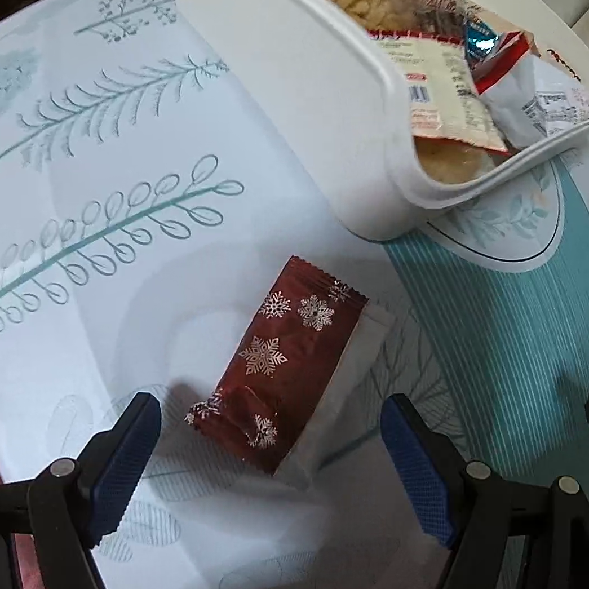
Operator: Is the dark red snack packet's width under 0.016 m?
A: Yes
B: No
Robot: B
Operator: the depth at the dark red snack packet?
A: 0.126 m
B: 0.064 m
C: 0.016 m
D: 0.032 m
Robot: A
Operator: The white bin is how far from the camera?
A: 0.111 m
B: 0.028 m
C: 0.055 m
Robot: A
